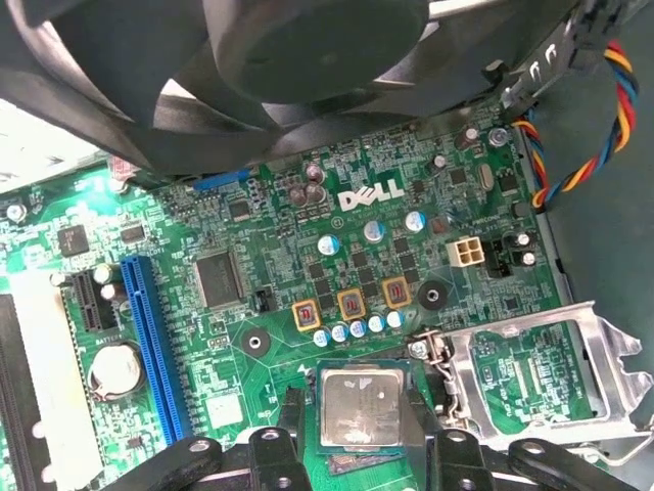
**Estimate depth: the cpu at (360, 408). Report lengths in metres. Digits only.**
0.156

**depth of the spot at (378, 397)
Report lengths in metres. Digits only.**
0.156

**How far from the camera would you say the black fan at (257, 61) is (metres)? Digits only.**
0.065

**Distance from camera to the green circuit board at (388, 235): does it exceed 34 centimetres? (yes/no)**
no

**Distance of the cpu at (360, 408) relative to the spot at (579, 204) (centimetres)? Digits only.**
11.3

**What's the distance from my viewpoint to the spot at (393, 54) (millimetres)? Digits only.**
75

